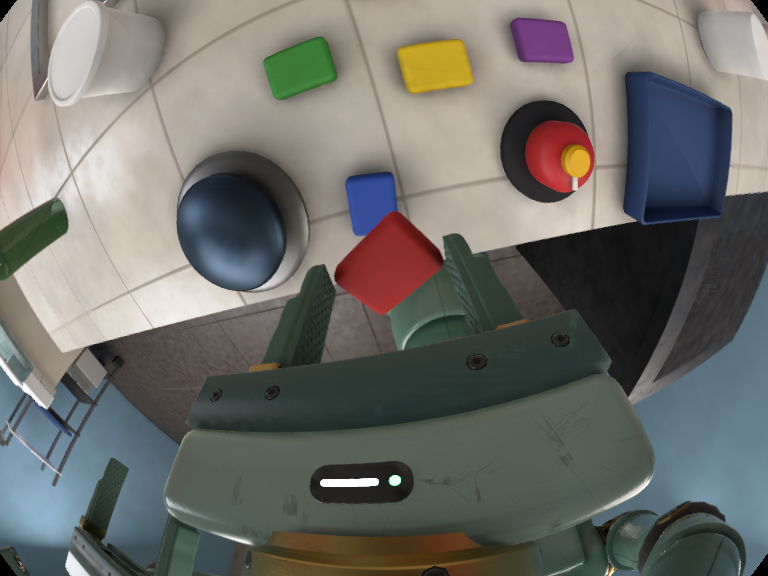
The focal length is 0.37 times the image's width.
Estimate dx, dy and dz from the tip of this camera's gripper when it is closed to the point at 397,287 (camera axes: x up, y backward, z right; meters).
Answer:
(-0.012, -0.002, 0.006)

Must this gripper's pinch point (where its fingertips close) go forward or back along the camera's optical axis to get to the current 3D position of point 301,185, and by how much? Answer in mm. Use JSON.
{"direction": "forward", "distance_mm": 75}

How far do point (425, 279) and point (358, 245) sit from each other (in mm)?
41

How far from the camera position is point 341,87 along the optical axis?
182mm

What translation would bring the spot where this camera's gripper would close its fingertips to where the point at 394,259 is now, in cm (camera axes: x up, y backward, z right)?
(0.2, 0.8, 0.4)

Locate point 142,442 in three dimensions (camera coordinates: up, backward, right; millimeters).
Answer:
(-1961, -2240, -3066)

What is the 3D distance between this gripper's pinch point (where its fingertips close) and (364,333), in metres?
1.38

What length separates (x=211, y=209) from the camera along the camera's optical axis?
0.20 metres

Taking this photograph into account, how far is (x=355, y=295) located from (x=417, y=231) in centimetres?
4.9

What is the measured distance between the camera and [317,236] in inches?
10.02

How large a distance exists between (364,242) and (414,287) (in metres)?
0.04

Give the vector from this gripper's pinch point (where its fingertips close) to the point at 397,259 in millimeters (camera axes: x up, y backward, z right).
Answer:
(2, 8, 6)

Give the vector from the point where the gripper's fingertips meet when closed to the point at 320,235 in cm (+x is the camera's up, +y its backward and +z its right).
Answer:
(3.6, -10.2, -6.0)

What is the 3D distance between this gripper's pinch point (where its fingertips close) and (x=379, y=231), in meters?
0.02

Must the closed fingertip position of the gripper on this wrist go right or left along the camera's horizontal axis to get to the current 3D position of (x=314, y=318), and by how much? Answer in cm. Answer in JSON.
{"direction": "left", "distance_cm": 3.2}

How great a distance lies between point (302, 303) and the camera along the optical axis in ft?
0.40

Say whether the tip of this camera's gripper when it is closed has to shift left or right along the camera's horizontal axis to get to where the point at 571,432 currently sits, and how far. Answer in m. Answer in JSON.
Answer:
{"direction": "right", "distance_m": 0.031}

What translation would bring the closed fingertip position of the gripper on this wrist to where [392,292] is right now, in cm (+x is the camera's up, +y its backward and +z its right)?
(-1.5, -0.3, 0.3)

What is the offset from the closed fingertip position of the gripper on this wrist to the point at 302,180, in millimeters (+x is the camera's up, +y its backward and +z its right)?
(81, -73, -72)

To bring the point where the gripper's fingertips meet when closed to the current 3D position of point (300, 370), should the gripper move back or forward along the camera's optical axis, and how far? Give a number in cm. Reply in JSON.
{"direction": "back", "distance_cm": 8.3}
